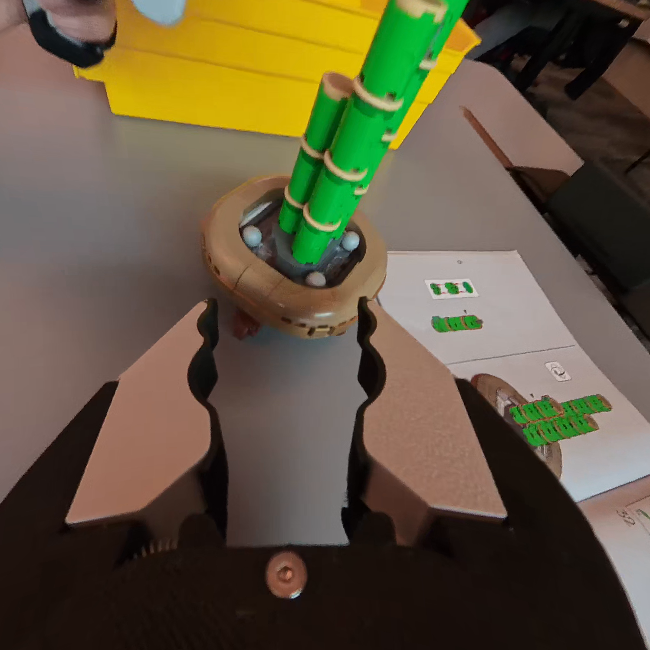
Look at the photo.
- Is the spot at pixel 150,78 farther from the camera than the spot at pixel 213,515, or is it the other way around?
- The spot at pixel 150,78.
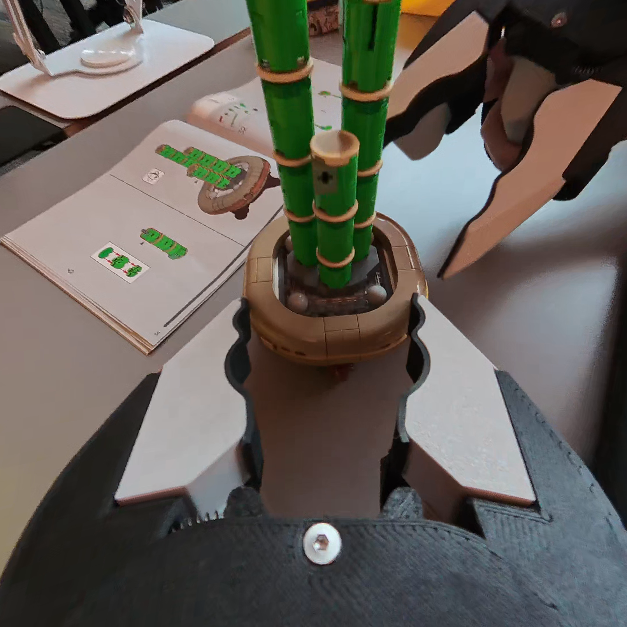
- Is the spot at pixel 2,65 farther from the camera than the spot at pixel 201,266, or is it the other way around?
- The spot at pixel 2,65.
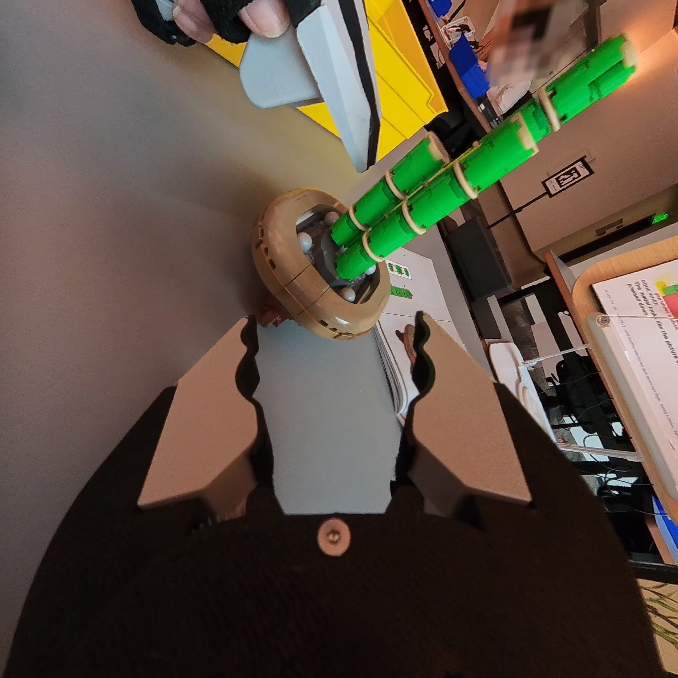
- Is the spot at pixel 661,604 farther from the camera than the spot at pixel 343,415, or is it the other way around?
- The spot at pixel 661,604.
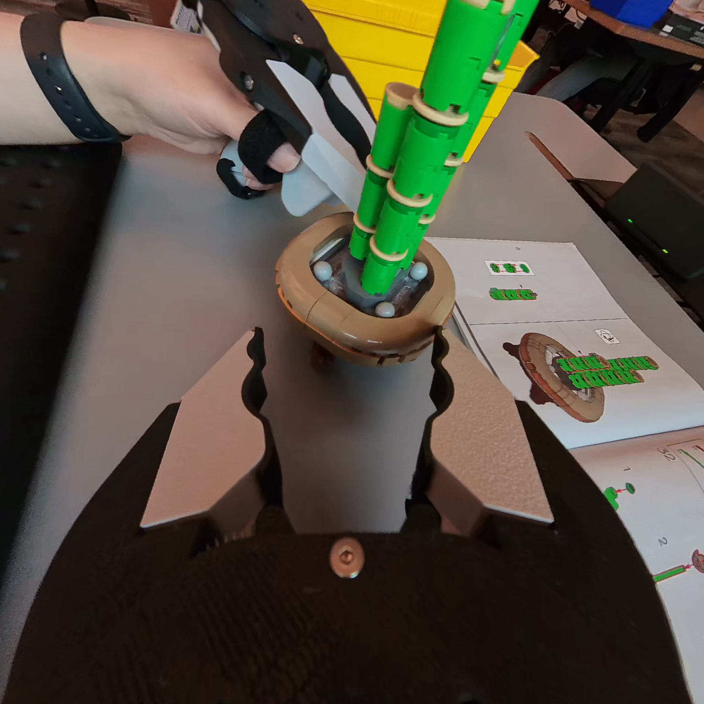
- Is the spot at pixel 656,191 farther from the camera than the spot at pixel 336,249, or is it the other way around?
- The spot at pixel 656,191.
